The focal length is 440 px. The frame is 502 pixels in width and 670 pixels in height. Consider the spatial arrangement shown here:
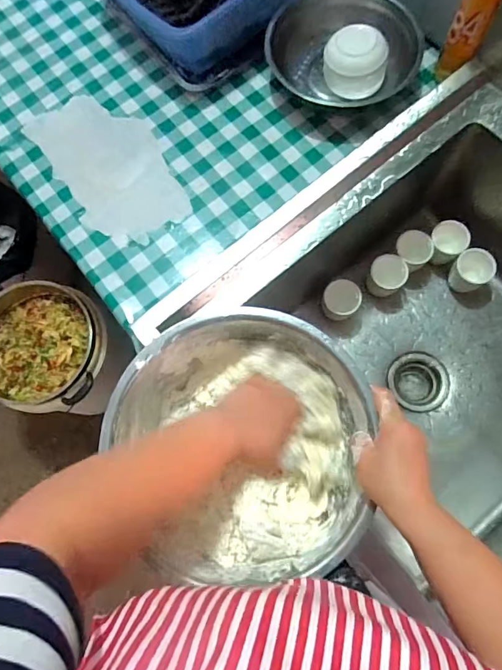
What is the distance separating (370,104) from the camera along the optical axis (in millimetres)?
748

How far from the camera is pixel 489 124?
2.267 ft

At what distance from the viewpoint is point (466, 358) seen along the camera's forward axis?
2.748 ft

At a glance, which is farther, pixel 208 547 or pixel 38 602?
pixel 208 547

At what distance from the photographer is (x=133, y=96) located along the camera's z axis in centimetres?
77.5

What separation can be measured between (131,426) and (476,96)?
0.71 meters

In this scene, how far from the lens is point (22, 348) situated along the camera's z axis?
1103 mm

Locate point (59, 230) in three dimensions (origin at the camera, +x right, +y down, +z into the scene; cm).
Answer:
(-30.3, -16.5, 70.4)

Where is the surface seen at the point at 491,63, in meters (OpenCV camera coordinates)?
(0.367, -0.415, 0.684)

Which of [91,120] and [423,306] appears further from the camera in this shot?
[423,306]

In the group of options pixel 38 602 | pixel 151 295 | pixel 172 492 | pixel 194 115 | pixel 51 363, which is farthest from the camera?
pixel 51 363

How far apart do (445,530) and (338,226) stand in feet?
1.38

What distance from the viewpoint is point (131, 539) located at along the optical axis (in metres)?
0.32

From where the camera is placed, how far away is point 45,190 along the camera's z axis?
0.72m

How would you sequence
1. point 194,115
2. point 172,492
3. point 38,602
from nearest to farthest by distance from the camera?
point 38,602
point 172,492
point 194,115

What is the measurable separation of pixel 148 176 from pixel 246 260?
0.782ft

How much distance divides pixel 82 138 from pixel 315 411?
602 mm

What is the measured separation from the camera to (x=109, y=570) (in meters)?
0.30

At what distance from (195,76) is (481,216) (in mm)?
579

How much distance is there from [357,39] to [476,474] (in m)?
0.76

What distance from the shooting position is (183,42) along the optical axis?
2.341ft

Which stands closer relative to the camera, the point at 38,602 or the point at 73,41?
the point at 38,602

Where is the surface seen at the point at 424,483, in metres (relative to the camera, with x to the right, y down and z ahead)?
(0.156, 0.134, 0.401)
